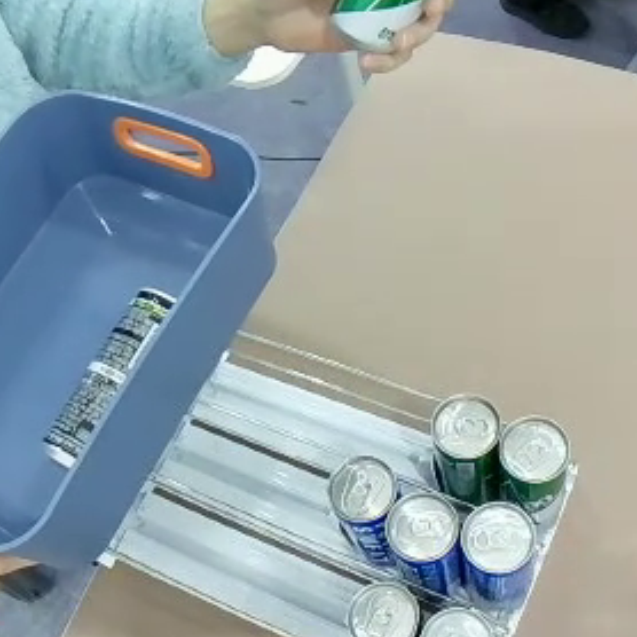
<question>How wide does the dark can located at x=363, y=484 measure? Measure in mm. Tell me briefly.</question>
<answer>Best guess: 41 mm.</answer>
